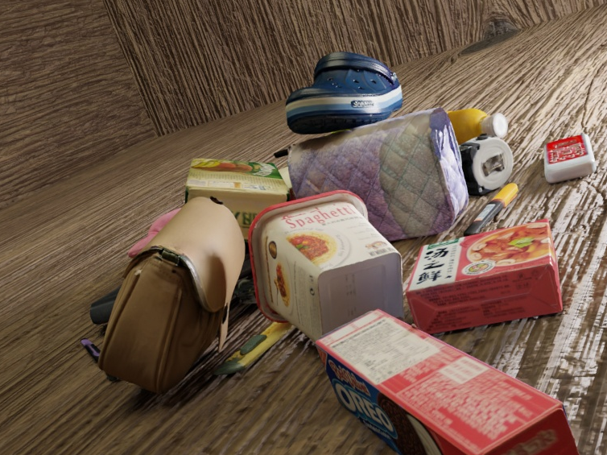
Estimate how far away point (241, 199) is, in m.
0.865
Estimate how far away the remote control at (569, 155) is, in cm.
88.6
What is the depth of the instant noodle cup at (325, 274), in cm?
64.5
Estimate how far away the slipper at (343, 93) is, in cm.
92.4
